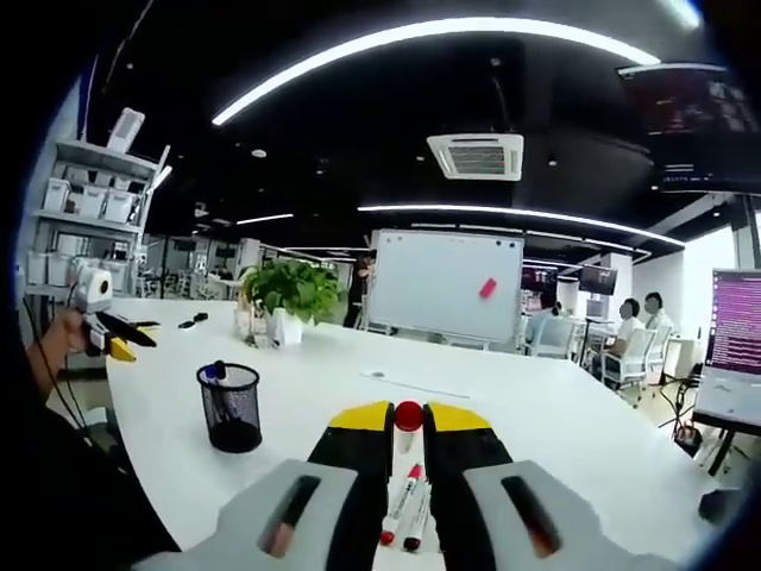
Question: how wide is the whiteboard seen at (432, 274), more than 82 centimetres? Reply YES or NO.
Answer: NO

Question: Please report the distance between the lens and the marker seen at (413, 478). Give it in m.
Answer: 0.236

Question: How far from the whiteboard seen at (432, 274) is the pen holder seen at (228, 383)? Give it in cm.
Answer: 133.9

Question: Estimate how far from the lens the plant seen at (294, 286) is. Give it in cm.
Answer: 76.4

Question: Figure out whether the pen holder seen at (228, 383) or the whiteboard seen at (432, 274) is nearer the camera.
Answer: pen holder

